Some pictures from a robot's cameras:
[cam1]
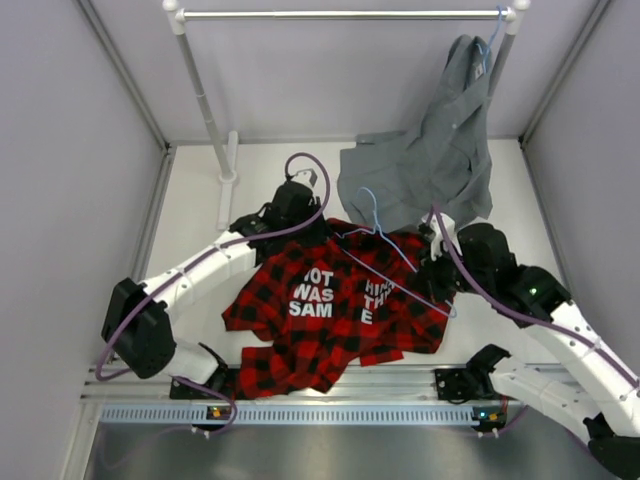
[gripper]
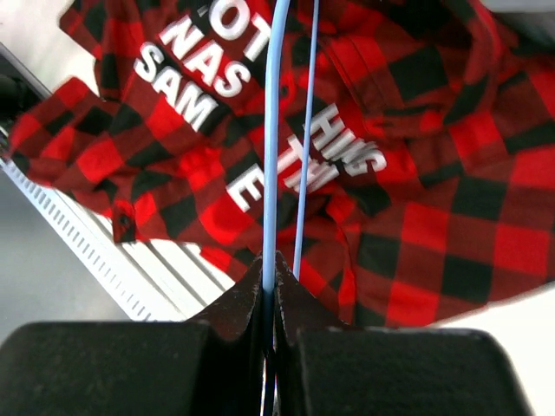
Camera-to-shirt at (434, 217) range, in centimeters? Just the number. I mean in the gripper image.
29.9
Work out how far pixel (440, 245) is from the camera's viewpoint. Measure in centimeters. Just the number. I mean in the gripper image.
29.4
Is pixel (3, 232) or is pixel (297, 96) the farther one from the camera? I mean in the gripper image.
pixel (3, 232)
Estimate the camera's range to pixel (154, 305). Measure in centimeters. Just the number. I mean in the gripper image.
39.9
